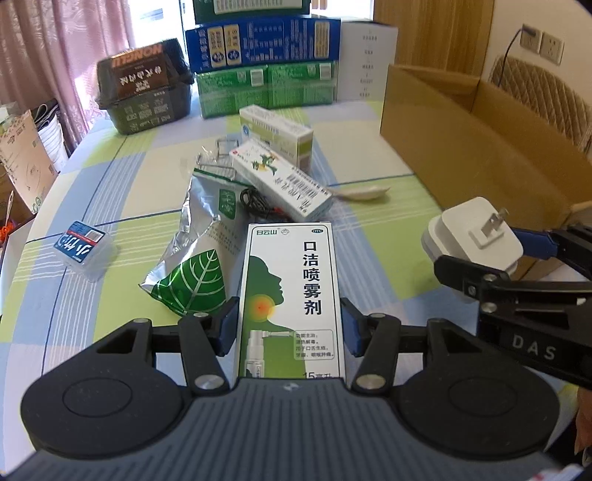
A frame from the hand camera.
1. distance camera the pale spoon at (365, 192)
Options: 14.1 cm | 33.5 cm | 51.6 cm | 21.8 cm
33.5 cm
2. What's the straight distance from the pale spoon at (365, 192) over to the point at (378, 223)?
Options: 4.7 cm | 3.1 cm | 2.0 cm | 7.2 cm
4.7 cm
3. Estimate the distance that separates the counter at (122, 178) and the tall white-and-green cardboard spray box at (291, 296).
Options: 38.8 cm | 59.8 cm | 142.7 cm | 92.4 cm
38.8 cm
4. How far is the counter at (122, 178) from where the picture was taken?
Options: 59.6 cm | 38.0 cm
38.0 cm
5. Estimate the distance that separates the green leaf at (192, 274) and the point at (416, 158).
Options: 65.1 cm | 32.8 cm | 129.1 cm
32.8 cm
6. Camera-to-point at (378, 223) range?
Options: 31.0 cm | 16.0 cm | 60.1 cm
31.0 cm
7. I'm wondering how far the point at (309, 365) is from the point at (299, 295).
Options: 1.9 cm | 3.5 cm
3.5 cm
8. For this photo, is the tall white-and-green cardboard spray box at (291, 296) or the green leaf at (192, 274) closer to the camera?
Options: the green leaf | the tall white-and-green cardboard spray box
the tall white-and-green cardboard spray box
